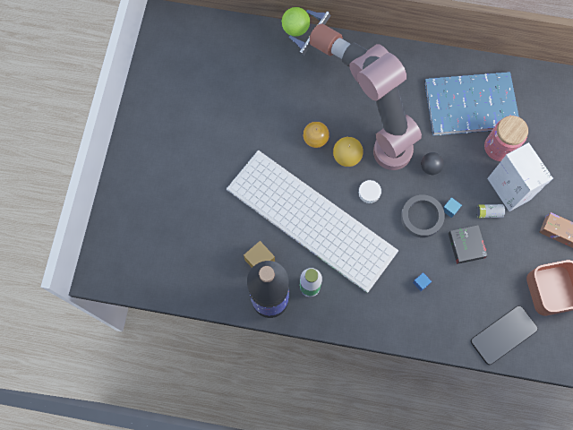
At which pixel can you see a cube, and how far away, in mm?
(451, 207), 1788 mm

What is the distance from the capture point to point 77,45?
264.1 centimetres

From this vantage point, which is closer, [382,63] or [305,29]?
[382,63]

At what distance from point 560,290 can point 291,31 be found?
36.22 inches

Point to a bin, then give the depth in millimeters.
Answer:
(551, 288), 1760 millimeters

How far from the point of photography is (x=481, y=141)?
1.871 meters

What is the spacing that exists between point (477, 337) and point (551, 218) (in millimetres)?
347

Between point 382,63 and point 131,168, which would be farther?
point 131,168

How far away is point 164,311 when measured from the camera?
174.9 centimetres

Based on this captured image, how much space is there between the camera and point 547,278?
176.7 centimetres

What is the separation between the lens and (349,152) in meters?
1.791

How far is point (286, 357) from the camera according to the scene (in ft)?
7.628

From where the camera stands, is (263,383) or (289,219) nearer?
(289,219)

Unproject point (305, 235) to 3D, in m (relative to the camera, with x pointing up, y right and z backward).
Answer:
(-0.049, 0.047, -1.784)

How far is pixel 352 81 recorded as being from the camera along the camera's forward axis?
192.0 cm

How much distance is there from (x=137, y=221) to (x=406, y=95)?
76.6 centimetres

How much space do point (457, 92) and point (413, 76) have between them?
0.123 metres

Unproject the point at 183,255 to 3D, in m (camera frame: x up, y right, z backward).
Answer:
(-0.100, -0.254, -1.787)

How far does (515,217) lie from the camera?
5.951ft
